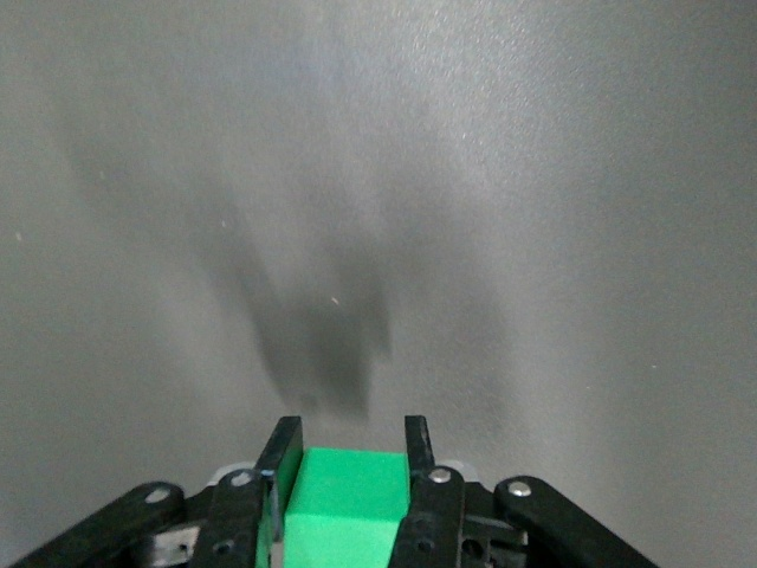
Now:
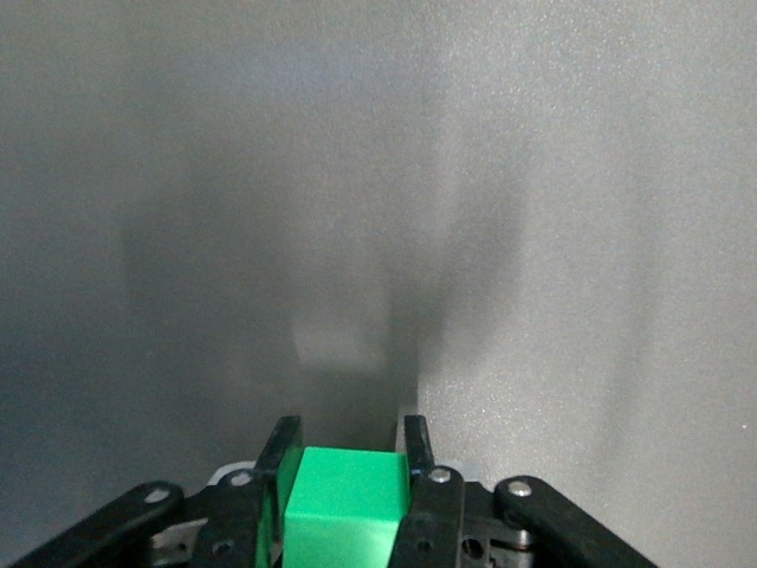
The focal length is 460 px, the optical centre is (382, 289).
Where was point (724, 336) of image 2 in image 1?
out of view
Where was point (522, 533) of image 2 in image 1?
on the gripper
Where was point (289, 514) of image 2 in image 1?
moved
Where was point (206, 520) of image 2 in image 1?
on the gripper
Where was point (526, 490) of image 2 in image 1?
on the gripper
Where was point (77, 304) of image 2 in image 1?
out of view
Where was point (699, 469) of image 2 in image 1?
out of view
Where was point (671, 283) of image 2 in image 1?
out of view
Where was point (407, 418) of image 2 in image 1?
on the gripper
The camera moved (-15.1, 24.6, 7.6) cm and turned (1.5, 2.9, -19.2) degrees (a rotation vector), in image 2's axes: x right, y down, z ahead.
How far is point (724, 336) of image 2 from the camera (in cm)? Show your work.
Match in image 1: out of view, so can't triangulate
Depth by eye ≈ 15.6 cm
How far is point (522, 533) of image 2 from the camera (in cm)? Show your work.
Match in image 1: it moves with the camera, so can't triangulate
Depth by eye ≈ 10.0 cm
